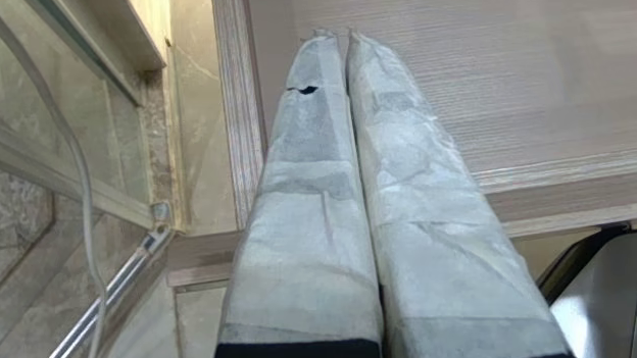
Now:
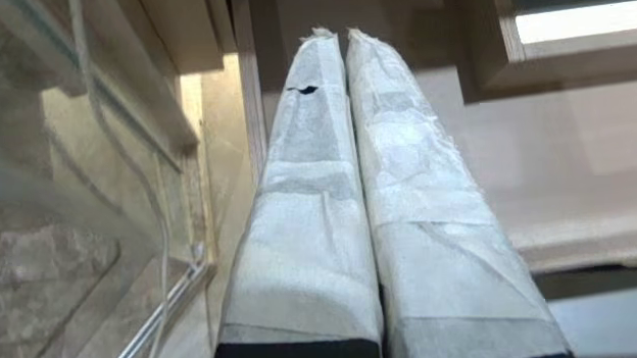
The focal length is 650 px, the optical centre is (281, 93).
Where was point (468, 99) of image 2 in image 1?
out of view
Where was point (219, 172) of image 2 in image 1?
[194, 109]
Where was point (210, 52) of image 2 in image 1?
out of view
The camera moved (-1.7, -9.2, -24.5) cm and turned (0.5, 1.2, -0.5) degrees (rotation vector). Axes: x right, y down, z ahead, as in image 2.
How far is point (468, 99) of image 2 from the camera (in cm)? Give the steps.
In image 1: out of view, so can't triangulate
Estimated depth ≈ 71.1 cm
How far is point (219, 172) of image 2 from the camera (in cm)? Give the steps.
In image 1: (194, 109)
Lens distortion: small
Without the rotation = (194, 109) rotated by (-0.5, -1.2, 0.5) degrees = (180, 114)
Shift in y = 114 − 172 = -58 px
Pixels from centre = 114 − 93 = 21 px
Depth = (focal length × move down − pixels from centre × move ahead) ÷ shift = (650 × (-9.2) − 21 × (-24.5)) ÷ (-58) = (-5980 − (-514.5)) ÷ (-58) = -5465.5 ÷ (-58) = 94.2 cm
